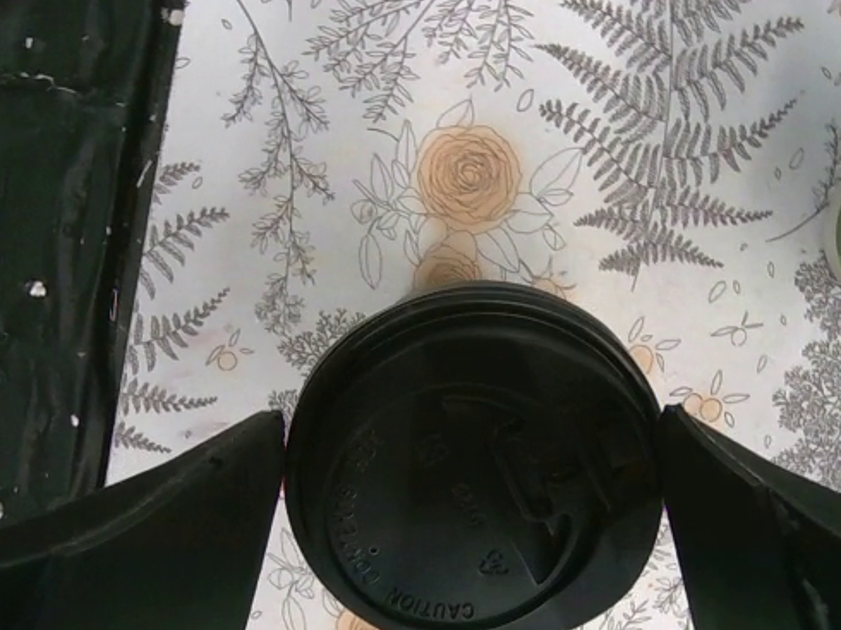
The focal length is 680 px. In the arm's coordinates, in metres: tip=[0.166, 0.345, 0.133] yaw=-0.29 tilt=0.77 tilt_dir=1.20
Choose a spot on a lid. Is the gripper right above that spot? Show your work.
Lid: at (474, 474)
Spot straight below the gripper: (471, 427)
Offset right in the image ≈ 0.000 m
Offset up in the image ≈ -0.009 m
Image right, in the arm's axes = (cos(yaw), sin(yaw)) = (cos(-0.29), sin(-0.29)) = (0.958, -0.286)
Image up, in the arm's axes = (-sin(yaw), cos(yaw)) = (0.286, 0.958)
Move = offset right × image right + offset up × image up = 0.000 × (0.958, -0.286) + (-0.009) × (0.286, 0.958) = (-0.003, -0.009) m
New position = tip + move = (0.166, 0.345) + (-0.003, -0.009) = (0.163, 0.336) m
Length of the move = √((-0.003)² + (-0.009)²) = 0.009 m
Lined up (within 0.02 m)? 0.009 < 0.02, so yes
